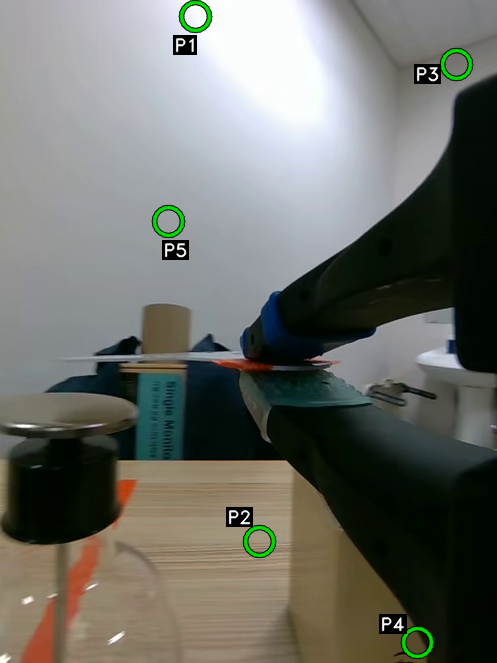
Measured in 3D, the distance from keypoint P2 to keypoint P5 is 37 inches.
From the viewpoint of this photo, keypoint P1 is 45 inches away.
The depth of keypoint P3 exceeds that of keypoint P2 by 69 inches.
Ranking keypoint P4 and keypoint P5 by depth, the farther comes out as keypoint P5.
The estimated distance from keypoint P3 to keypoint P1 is 64 inches.
